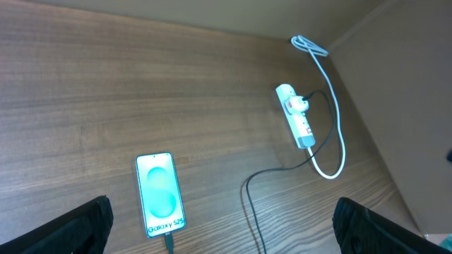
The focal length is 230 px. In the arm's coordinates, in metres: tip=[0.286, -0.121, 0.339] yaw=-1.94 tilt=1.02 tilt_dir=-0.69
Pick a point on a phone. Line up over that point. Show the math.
Phone: at (164, 215)
Spot straight below the gripper: (126, 237)
Gap right in the picture ~ 0.056 m
Gap up in the picture ~ 0.038 m
Picture right, in the arm's axes = (cos(yaw), sin(yaw)) = (cos(-1.94), sin(-1.94)) = (-0.361, -0.933)
Picture up, in the arm's axes = (-sin(yaw), cos(yaw)) = (0.933, -0.361)
Move = gap right * picture right + gap up * picture up = 0.056 * (-0.361, -0.933) + 0.038 * (0.933, -0.361) = (0.015, -0.066) m
New position = tip + move = (0.286, -0.121) + (0.015, -0.066) = (0.301, -0.187) m
Distance to move = sqrt(0.015**2 + (-0.066)**2) = 0.068 m
Lined up already (within 0.02 m)? 0.068 >= 0.02, so no
